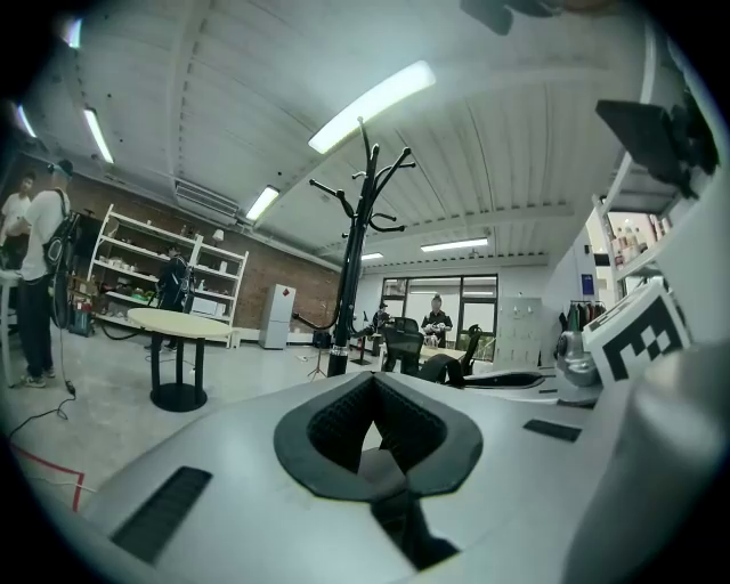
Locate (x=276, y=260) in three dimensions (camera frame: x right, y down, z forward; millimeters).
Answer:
(-2321, -774, 4038)

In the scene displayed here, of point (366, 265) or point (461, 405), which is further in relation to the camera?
point (366, 265)

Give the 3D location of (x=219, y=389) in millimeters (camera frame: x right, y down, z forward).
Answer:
(-1642, 1092, 1396)

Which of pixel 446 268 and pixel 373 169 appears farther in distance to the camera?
pixel 446 268

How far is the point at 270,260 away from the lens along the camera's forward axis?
3.934 m

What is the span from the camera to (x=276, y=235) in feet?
13.033

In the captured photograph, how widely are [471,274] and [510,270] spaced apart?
942 millimetres

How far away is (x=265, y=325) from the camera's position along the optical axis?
355.2cm

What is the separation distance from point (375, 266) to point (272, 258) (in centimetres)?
305.6

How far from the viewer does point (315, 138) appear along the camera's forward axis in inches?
46.72

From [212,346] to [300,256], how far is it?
3.012m

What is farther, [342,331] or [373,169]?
[373,169]

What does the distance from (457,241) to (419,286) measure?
2.207 m

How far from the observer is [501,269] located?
350.3 cm

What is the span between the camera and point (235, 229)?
10.378 ft

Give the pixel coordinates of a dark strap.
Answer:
[405,518]

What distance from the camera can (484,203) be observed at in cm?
208.8

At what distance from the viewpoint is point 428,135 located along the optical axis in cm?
132.7
